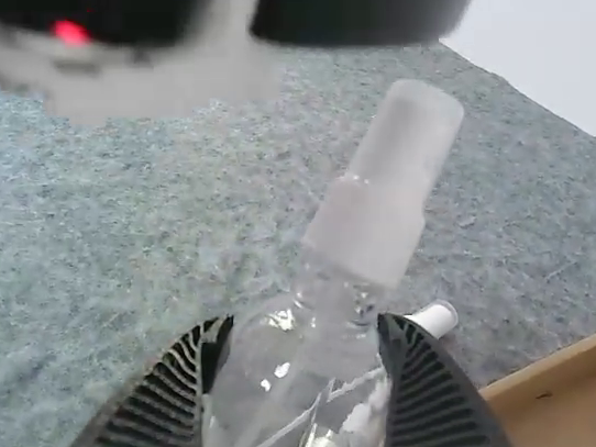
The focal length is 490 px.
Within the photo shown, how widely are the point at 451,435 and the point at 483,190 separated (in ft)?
1.16

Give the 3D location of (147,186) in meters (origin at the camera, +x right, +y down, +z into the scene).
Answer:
(-0.098, -0.024, 0.330)

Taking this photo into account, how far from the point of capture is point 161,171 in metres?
0.34

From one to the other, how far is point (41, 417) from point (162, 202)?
13.8cm

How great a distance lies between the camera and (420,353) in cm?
10.9

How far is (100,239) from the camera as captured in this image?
0.996 ft

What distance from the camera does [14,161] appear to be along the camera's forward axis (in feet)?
1.10

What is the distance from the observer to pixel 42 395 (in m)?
0.24

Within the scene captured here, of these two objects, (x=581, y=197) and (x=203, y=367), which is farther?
(x=581, y=197)

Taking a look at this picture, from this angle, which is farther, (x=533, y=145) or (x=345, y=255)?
(x=533, y=145)

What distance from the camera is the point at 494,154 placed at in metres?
0.44

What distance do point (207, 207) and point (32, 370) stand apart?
0.13 m

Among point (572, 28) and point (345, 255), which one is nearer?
point (345, 255)

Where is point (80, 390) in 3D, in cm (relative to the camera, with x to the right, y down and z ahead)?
(-10.5, 8.1, 24.8)

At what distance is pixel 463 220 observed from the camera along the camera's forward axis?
0.38m

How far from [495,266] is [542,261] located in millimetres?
41

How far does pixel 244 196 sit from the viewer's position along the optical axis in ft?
1.11

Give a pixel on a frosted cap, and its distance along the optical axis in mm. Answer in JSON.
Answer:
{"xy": [368, 223], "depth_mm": 121}
